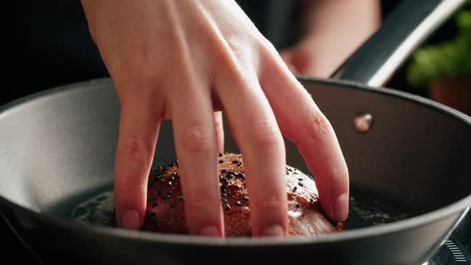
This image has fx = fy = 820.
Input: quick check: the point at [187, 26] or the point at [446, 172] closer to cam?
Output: point at [187, 26]
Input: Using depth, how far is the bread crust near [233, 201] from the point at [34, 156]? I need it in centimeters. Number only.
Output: 12
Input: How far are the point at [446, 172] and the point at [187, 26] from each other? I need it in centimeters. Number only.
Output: 17
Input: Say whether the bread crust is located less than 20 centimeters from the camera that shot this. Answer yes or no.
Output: no
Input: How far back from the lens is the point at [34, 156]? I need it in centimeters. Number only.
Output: 44
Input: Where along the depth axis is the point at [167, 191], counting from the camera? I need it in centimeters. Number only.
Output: 40
